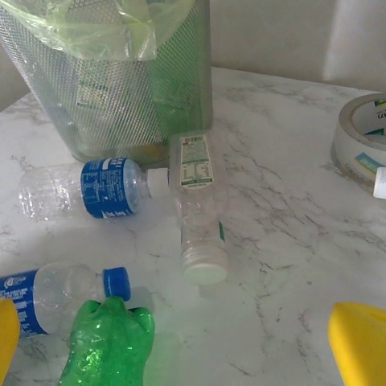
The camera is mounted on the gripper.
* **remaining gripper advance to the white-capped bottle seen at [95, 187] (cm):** 22
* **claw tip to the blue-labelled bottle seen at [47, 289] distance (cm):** 19
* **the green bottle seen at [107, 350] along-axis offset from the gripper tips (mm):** 80
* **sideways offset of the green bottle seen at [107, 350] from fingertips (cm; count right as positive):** -4
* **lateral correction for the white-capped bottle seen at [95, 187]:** left
